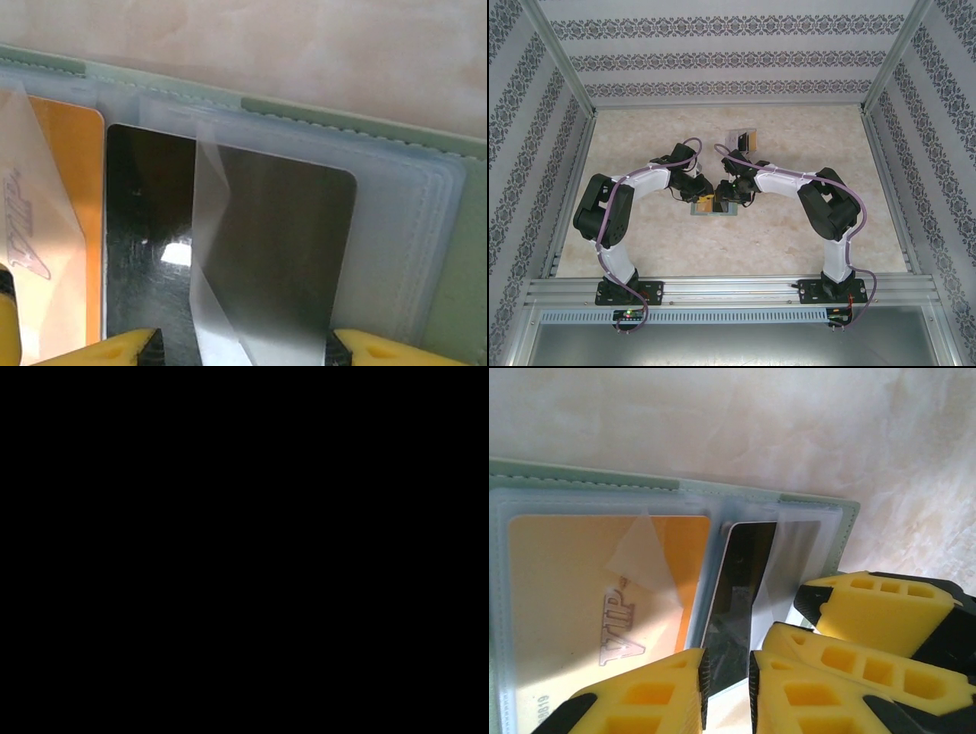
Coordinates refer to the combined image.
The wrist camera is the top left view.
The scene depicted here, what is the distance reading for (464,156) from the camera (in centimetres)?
7.5

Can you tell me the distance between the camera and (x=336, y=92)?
0.086m

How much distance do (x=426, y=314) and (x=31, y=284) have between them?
10.5cm

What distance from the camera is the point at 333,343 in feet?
0.288

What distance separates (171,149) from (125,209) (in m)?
0.020

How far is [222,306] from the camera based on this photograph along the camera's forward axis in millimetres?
102

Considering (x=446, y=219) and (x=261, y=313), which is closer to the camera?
(x=446, y=219)

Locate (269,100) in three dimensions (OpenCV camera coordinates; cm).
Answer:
(0.5, -1.7, 9.2)

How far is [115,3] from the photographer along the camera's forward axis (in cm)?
10.2

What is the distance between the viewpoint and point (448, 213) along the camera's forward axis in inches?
3.03

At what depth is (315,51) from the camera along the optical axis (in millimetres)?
86

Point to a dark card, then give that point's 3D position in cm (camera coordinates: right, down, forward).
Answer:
(266,247), at (0.5, 1.3, 9.3)

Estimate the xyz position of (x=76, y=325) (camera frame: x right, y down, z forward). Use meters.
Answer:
(-0.046, 0.040, 0.124)

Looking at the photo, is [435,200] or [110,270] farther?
[110,270]

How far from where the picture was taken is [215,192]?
9.5cm

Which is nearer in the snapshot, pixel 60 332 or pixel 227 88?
pixel 227 88

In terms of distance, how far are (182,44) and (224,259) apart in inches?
1.88

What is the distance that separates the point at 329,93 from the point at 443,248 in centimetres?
3.5
